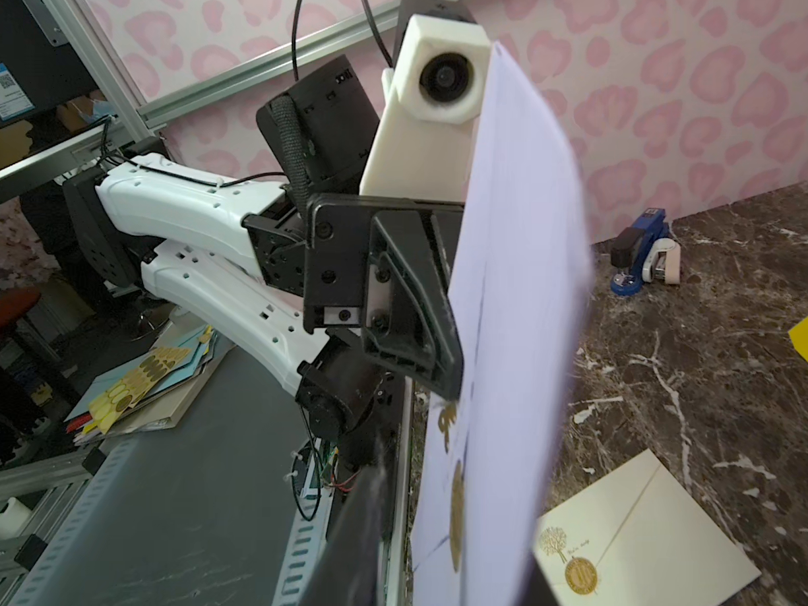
Pushing it toward the image centre, which direction does the gold seal at pixel 581,573 go: right or left? Answer in JSON. -> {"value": "left"}
If the gripper moves right in the camera's view, relative to the white envelope at pixel 669,567 is it heading toward it or away from it? Answer in JSON. -> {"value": "toward it"}
